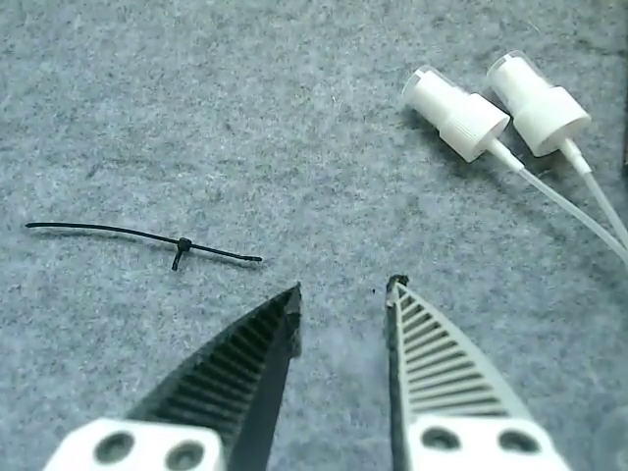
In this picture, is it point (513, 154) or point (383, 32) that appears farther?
point (383, 32)

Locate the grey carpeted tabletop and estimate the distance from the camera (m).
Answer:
[147, 119], 0.214 m

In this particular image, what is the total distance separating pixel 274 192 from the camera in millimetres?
195

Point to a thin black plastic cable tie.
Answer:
[184, 244]

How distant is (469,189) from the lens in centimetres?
18.4

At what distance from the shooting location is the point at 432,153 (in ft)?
0.627

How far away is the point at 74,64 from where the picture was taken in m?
0.229

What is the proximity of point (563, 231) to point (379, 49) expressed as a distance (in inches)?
4.50

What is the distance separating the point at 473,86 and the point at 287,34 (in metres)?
0.092

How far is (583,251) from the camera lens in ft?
0.565

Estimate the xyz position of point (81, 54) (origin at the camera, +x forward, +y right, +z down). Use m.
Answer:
(0.230, -0.120, -0.094)

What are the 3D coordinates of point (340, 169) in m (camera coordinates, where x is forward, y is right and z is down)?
(0.194, 0.012, -0.029)

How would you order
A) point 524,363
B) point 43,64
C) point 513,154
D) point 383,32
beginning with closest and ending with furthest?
1. point 524,363
2. point 513,154
3. point 383,32
4. point 43,64

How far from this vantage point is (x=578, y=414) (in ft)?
0.514

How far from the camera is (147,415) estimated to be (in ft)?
0.270

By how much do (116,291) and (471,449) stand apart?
0.533ft

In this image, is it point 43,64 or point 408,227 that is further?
point 43,64

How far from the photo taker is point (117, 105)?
218 mm

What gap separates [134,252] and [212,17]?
0.126 meters
